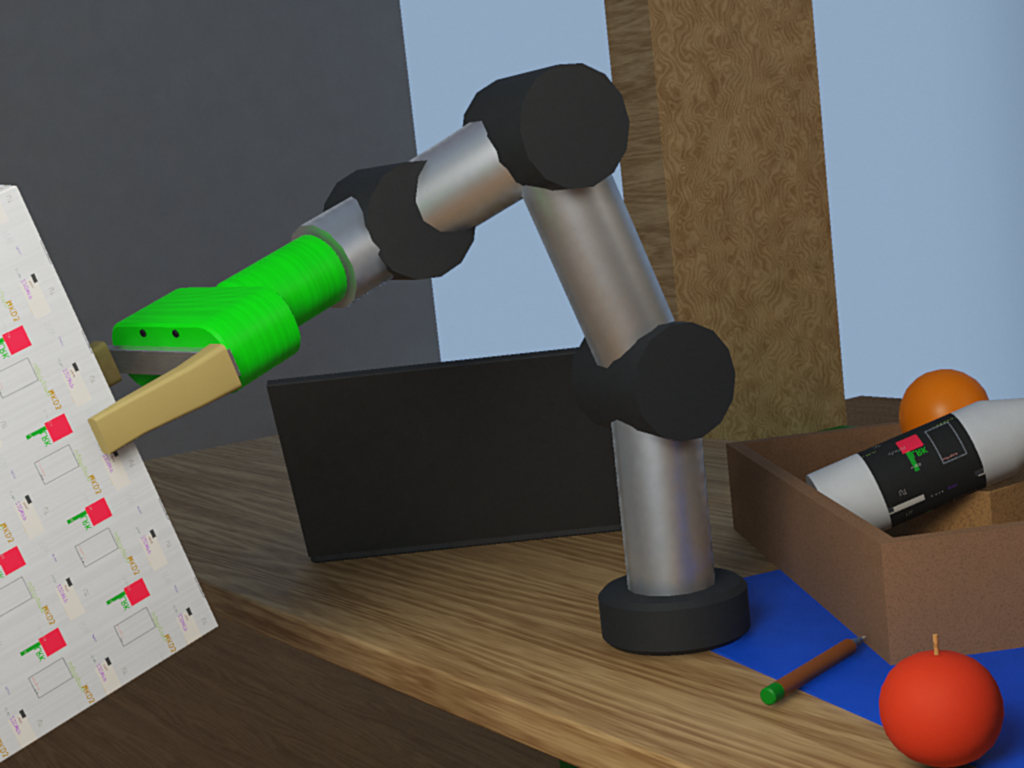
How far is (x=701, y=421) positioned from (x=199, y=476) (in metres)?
1.065

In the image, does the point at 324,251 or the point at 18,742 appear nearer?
the point at 18,742

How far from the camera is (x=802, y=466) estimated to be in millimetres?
1325

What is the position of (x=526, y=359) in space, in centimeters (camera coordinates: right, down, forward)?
(1.2, -2.0, 126.3)

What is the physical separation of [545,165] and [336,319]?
5.112 meters

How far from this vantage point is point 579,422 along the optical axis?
4.287ft

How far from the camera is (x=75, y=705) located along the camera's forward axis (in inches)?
33.12

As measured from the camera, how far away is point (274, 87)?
225.40 inches

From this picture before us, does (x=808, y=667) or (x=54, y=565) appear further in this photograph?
(x=808, y=667)

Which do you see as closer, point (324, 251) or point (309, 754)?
point (324, 251)

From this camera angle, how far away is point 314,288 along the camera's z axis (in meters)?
0.954

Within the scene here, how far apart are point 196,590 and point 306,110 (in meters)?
5.171

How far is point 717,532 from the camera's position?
1.340m

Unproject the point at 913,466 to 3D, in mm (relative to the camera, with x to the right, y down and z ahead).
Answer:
(289, 59, 1127)

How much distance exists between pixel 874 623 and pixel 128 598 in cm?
44.8

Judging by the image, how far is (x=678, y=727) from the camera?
2.894 ft

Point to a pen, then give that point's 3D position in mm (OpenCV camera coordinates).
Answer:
(809, 670), at (176, 169, 923)

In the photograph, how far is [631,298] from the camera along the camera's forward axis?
0.987 metres
